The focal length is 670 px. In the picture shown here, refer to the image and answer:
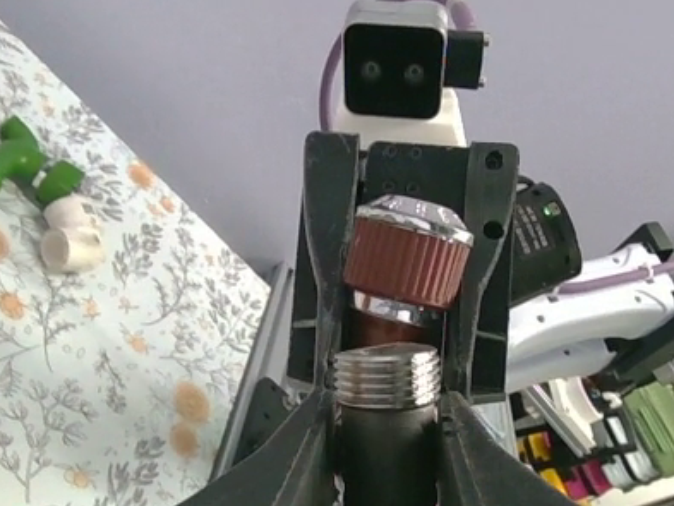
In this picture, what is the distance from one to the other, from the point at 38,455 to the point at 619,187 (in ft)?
2.155

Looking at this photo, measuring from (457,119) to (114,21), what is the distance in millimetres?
536

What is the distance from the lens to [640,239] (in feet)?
1.676

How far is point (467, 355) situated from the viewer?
191 mm

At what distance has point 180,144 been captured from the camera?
77.6cm

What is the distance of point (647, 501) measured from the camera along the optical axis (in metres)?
3.610

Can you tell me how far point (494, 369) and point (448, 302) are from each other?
0.199ft

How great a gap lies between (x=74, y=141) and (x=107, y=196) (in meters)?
0.061

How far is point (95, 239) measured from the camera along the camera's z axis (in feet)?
1.790

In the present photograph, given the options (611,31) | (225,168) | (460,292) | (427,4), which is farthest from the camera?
(225,168)

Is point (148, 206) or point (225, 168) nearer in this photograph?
point (148, 206)

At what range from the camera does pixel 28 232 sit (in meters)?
0.543

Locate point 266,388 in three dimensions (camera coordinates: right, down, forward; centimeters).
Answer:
(-6.8, 13.2, 64.9)

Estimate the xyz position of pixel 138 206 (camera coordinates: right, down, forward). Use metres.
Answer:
(-0.192, -0.043, 0.677)

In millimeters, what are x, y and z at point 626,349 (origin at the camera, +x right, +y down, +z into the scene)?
(238, 78, 524)

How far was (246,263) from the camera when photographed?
2.561ft

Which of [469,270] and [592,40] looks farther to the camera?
[592,40]

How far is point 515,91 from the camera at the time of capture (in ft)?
2.372

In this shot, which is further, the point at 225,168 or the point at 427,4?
the point at 225,168

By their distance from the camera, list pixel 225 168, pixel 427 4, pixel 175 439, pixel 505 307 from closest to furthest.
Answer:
pixel 505 307, pixel 427 4, pixel 175 439, pixel 225 168

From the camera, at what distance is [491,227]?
0.244 meters

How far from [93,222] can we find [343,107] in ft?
1.062
